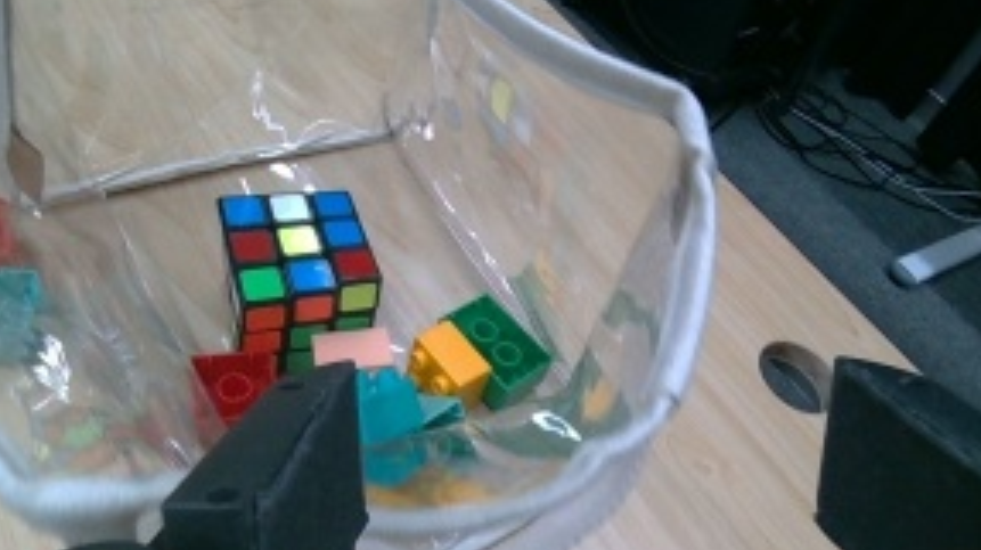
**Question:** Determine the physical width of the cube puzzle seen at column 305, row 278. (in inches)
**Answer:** Around 2.2 inches across.

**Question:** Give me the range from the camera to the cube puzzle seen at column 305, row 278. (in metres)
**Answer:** 0.289 metres, roughly.

